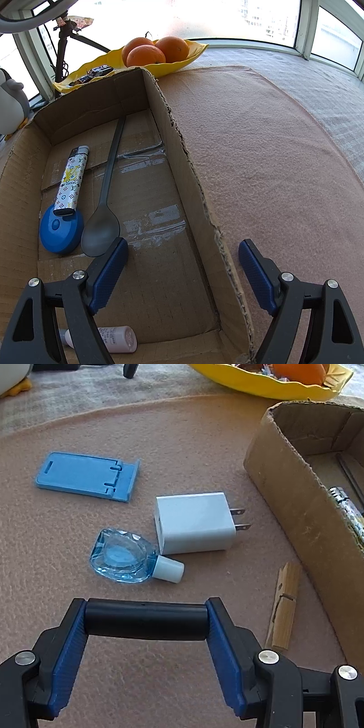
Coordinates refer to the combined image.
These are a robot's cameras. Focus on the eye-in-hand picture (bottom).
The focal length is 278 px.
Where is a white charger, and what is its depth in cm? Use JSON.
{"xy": [194, 524], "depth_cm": 16.5}
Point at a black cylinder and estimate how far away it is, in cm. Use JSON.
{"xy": [146, 621], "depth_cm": 10.8}
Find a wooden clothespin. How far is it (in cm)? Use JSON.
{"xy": [284, 606], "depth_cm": 15.1}
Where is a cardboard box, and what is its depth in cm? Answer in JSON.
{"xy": [324, 531], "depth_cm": 14.0}
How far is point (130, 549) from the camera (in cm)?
16.1
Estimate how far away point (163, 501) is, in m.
0.172
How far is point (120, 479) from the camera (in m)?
0.205
